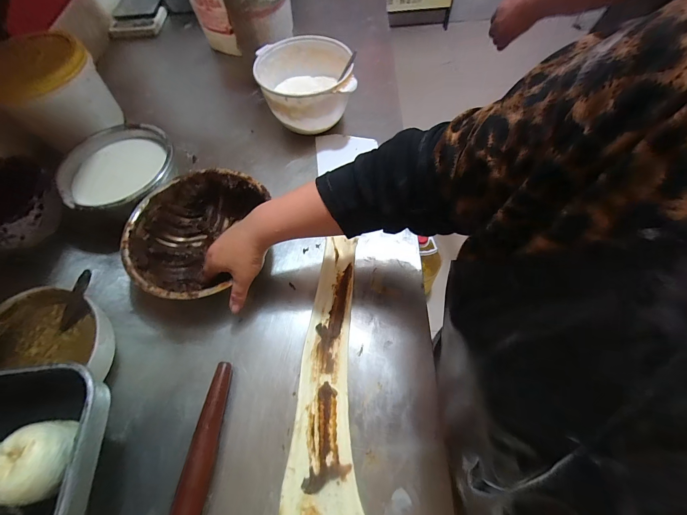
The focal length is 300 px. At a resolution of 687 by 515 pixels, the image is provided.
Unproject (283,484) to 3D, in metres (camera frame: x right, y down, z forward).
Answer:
(-0.072, 0.274, 0.368)

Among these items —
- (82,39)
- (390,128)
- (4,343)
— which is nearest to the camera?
(4,343)

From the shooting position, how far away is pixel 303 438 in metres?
0.39

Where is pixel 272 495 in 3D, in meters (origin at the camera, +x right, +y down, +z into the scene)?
(-0.086, 0.285, 0.366)

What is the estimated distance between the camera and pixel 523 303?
0.21 meters

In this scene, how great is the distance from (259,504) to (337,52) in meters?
0.76

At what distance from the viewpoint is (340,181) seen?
1.139 ft

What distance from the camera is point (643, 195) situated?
153 millimetres

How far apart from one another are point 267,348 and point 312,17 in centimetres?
99.1

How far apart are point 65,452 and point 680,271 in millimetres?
455

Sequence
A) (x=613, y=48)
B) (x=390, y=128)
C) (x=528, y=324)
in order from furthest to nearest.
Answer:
(x=390, y=128)
(x=528, y=324)
(x=613, y=48)

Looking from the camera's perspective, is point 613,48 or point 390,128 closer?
point 613,48

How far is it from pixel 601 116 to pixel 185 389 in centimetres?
51.2

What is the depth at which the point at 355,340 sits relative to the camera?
1.452 ft

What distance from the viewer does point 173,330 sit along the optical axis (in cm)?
47.2

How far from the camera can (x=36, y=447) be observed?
0.859ft

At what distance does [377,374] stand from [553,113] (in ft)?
1.16

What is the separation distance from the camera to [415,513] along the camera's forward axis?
350 millimetres

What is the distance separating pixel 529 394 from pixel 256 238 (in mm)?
314

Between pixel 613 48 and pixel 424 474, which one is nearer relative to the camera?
pixel 613 48

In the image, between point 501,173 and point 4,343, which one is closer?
point 501,173

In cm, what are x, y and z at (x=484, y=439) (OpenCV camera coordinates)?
(11.0, 14.3, 23.9)

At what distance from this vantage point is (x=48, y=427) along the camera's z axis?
280mm
